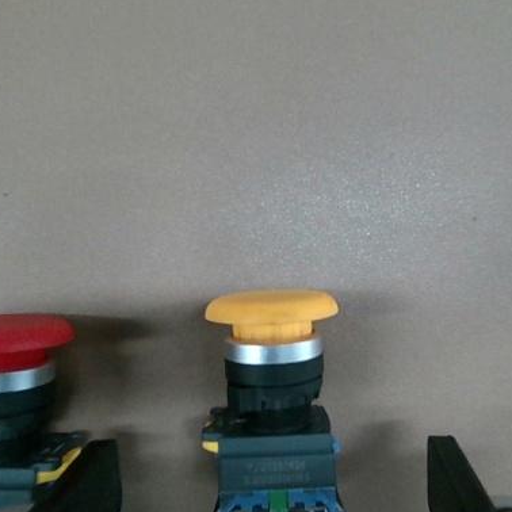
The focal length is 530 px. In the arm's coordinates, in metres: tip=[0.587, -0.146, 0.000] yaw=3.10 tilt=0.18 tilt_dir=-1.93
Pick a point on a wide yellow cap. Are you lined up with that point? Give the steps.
Wide yellow cap: at (279, 314)
Where the gripper would land: (273, 447)
Error right in the picture: about 0.002 m
Error up in the picture: about 0.042 m
Picture right, in the arm's axes = (cos(yaw), sin(yaw)) = (cos(3.10), sin(3.10)) = (-0.999, 0.042)
Picture up, in the arm's axes = (-sin(yaw), cos(yaw)) = (-0.042, -0.999)
Move = error right * picture right + error up * picture up = 0.002 * (-0.999, 0.042) + 0.042 * (-0.042, -0.999) = (-0.004, -0.042) m
New position = tip + move = (0.587, -0.146) + (-0.004, -0.042) = (0.583, -0.188) m
Distance to move = sqrt((-0.004)^2 + (-0.042)^2) = 0.042 m
Lined up (within 0.02 m)? 0.042 >= 0.02, so no
